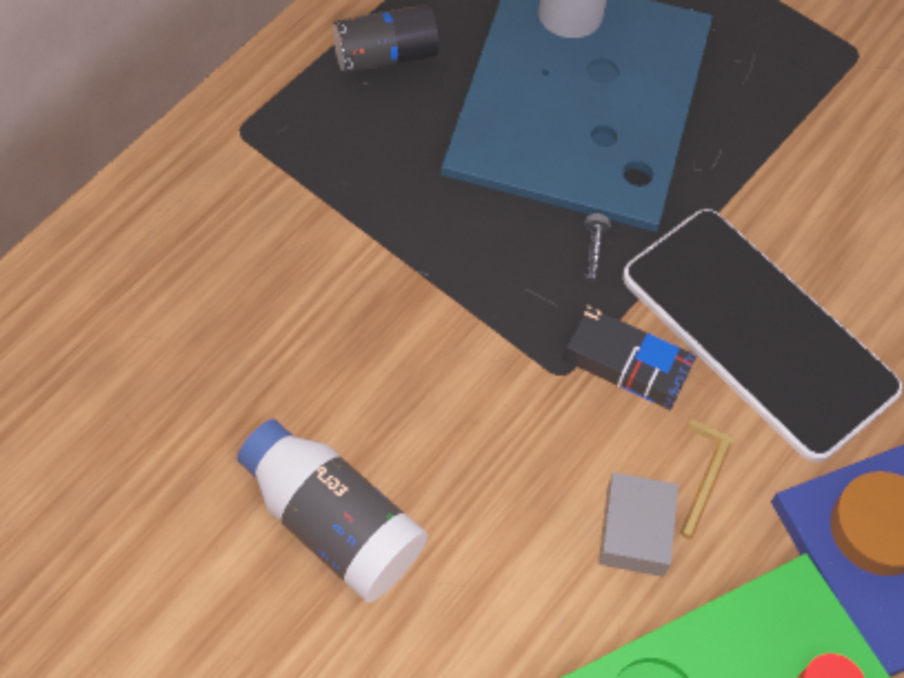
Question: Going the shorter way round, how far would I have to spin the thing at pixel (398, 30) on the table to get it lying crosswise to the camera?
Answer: 15 deg

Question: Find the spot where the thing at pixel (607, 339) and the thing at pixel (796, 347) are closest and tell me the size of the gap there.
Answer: 0.008 m

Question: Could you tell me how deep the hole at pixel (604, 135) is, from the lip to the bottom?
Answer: 0.007 m

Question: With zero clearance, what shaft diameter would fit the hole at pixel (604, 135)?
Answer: 0.016 m

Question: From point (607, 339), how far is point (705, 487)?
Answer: 0.097 m

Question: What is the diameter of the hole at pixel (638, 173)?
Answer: 0.019 m

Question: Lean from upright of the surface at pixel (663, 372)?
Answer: 90 deg

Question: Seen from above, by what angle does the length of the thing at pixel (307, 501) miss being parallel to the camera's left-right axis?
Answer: 42 deg

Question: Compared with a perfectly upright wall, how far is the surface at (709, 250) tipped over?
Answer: 90 deg

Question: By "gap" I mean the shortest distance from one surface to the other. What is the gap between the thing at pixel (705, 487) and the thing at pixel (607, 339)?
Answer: 0.012 m

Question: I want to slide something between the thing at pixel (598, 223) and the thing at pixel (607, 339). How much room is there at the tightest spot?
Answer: 0.023 m

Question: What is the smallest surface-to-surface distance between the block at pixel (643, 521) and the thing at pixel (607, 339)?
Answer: 0.051 m

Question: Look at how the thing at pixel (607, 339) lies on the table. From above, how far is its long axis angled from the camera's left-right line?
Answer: 27 deg

